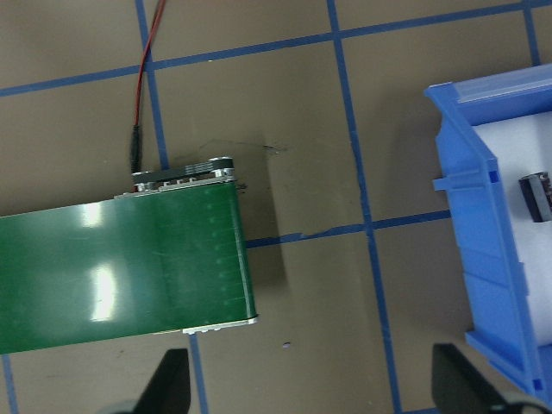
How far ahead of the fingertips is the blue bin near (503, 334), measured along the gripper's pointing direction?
about 238 millimeters

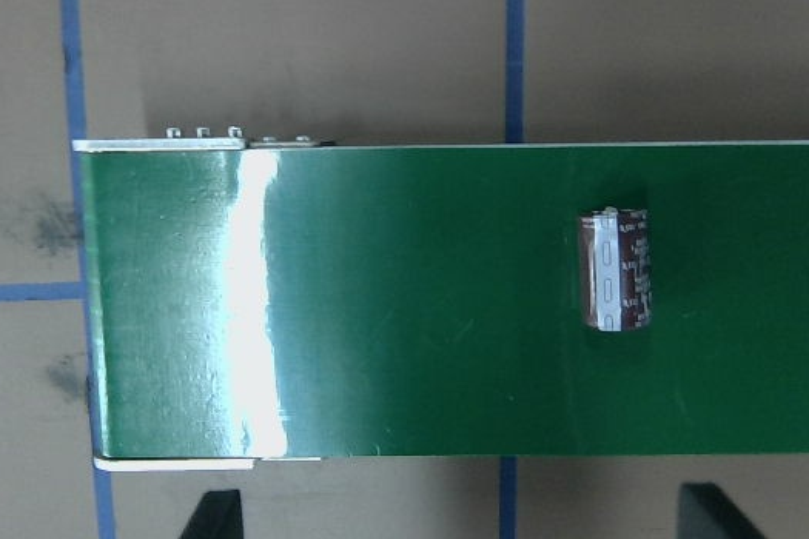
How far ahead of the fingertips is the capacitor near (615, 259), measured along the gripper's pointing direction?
about 164 millimeters

